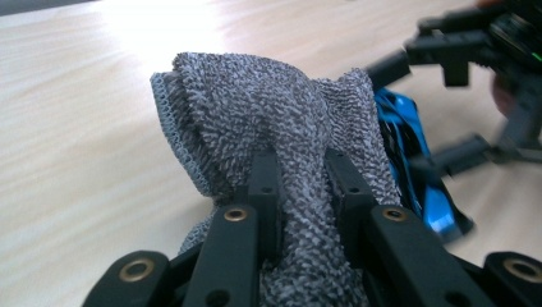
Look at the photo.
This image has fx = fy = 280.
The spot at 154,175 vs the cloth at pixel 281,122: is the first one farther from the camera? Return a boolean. true
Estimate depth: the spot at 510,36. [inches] That's 6.6 inches.
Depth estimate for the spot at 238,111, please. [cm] Its depth is about 8.6 centimetres.
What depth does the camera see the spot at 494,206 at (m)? The spot at 494,206 sits about 0.211 metres away.
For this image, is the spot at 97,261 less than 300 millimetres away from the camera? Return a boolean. true
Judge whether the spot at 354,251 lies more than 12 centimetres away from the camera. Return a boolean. false
